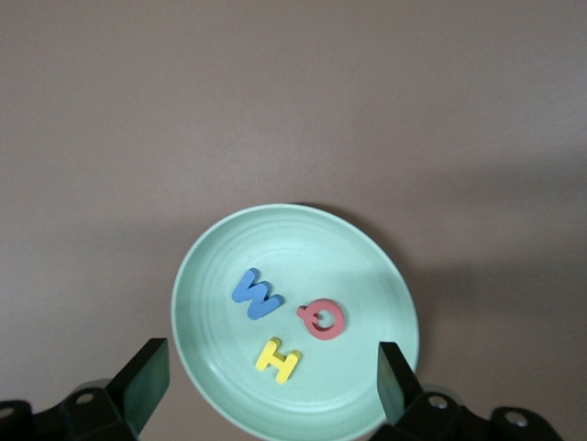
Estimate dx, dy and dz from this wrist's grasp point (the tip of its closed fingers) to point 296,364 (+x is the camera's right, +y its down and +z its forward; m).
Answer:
(0.011, 0.056, 0.137)

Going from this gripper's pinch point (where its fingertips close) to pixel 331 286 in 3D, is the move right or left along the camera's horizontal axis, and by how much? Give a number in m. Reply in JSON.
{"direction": "right", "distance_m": 0.038}

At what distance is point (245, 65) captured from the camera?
0.284 meters

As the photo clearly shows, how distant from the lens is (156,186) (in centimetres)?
32.0

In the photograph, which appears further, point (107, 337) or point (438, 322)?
point (107, 337)

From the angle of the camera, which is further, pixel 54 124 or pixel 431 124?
pixel 54 124

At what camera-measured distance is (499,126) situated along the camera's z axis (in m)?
0.245

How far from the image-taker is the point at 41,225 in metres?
0.360

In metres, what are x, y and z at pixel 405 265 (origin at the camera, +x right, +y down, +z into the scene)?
(0.084, 0.032, 0.274)

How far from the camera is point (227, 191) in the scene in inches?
11.94

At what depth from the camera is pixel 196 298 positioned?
308 millimetres

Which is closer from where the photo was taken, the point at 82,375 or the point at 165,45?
the point at 165,45

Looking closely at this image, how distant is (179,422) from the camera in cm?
35.2

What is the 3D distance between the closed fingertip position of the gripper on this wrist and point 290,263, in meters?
0.130

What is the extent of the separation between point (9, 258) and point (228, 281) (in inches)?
10.20

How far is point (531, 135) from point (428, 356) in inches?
7.00

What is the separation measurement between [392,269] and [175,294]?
0.581 feet

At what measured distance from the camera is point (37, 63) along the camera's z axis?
333 mm

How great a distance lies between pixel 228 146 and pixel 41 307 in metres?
0.276

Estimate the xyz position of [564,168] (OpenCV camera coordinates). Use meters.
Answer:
(0.181, -0.038, 0.238)

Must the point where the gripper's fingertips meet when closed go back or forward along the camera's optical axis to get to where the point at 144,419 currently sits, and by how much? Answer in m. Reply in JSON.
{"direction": "back", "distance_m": 0.037}

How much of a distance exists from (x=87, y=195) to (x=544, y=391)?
42.1 cm

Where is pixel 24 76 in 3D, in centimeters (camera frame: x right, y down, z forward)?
(-26.1, -14.2, 33.9)

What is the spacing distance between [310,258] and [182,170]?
0.446 feet

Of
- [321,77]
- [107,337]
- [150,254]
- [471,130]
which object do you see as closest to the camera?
[471,130]

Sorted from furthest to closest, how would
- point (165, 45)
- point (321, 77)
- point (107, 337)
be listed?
1. point (107, 337)
2. point (165, 45)
3. point (321, 77)

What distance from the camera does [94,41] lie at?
31.5cm
